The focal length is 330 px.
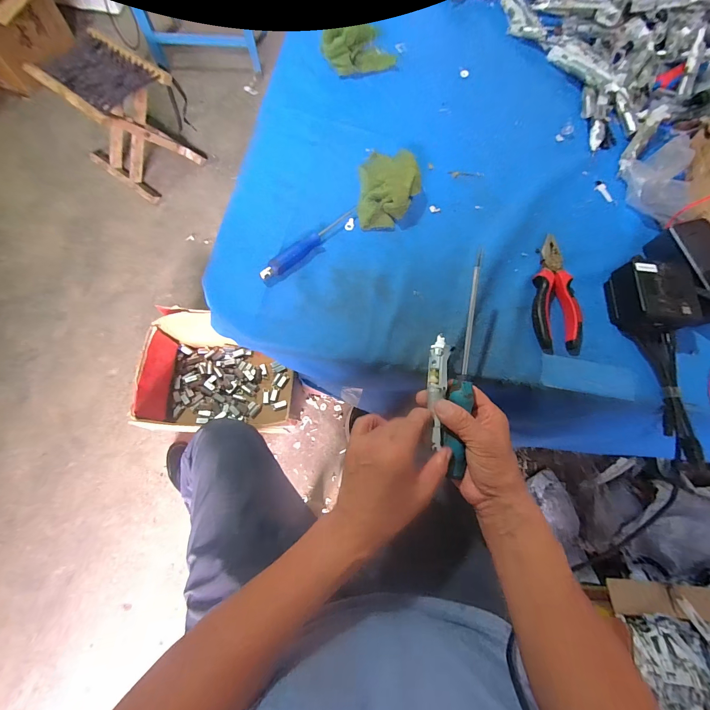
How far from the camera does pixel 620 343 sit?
1.370ft

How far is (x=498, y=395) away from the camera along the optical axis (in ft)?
1.82

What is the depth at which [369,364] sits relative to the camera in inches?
15.37

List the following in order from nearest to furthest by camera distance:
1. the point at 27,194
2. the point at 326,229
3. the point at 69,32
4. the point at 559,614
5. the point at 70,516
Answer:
1. the point at 559,614
2. the point at 326,229
3. the point at 70,516
4. the point at 27,194
5. the point at 69,32

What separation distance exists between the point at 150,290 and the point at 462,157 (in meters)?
1.01

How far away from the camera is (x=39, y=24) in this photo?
4.125ft

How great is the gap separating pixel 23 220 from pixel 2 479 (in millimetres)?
825

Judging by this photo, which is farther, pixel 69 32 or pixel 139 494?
pixel 69 32

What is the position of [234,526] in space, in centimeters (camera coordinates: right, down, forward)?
(-15.2, 21.7, 41.7)

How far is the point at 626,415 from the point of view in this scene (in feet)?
1.68

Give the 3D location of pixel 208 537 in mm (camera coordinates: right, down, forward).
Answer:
(-191, 237, 430)

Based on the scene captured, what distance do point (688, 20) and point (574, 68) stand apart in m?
0.24

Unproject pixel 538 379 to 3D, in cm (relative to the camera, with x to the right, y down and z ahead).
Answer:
(21.8, 2.9, 39.4)

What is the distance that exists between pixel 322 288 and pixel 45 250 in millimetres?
1269

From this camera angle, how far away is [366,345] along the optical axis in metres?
0.39

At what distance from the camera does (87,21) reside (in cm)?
143.0

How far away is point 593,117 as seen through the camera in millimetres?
535

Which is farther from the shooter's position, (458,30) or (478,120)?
(458,30)

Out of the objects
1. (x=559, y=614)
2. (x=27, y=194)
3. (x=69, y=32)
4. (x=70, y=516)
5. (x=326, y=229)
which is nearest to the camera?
(x=559, y=614)

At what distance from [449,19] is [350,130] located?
345mm

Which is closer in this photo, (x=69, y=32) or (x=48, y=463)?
(x=48, y=463)

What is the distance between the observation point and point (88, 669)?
755 millimetres

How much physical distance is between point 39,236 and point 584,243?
1.56 metres
